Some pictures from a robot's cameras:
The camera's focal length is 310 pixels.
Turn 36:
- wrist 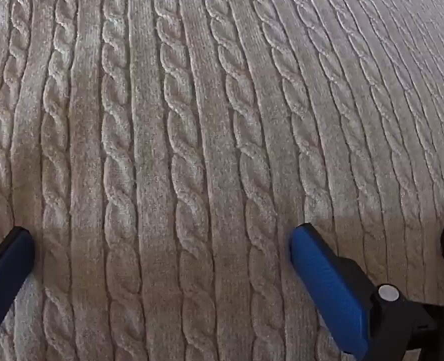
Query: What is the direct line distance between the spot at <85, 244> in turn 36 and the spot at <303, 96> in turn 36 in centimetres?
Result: approximately 11.9 centimeters
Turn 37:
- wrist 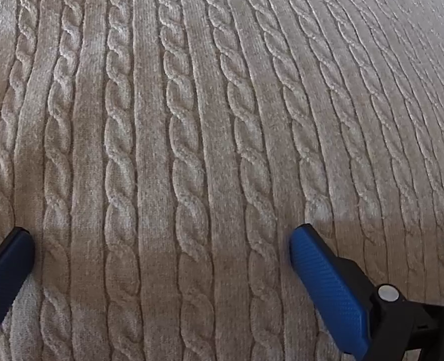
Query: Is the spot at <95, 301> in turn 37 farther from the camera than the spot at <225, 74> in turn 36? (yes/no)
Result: no
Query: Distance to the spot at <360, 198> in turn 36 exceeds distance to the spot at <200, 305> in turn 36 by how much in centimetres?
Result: approximately 2.4 centimeters
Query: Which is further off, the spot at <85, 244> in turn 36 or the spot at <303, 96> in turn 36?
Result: the spot at <303, 96> in turn 36
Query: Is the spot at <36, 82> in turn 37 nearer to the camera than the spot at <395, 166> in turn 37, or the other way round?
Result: the spot at <36, 82> in turn 37
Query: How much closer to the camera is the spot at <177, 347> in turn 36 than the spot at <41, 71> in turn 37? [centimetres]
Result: 2.3 centimeters
